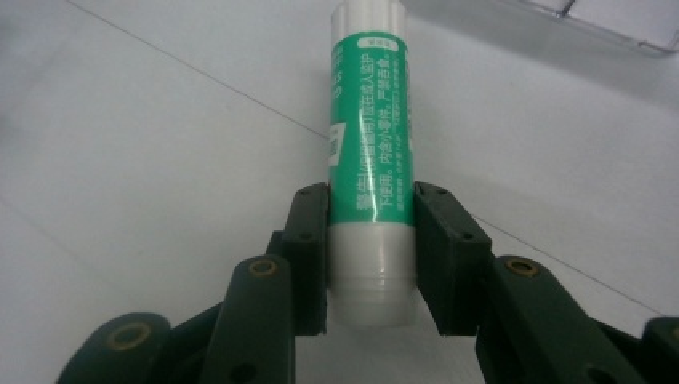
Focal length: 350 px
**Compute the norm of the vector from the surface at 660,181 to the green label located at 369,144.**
about 0.107 m

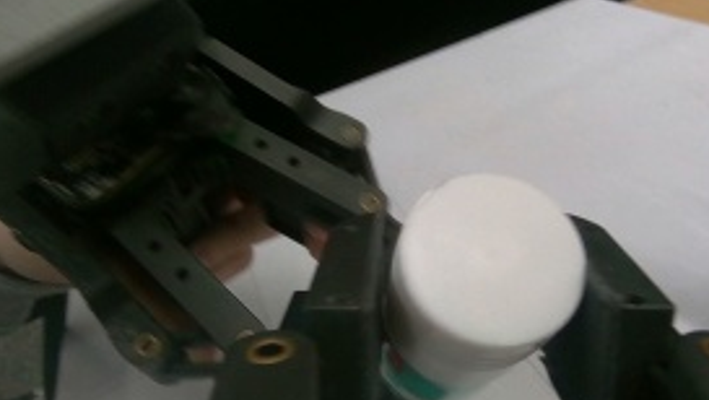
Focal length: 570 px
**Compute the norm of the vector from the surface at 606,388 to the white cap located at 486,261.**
about 0.024 m

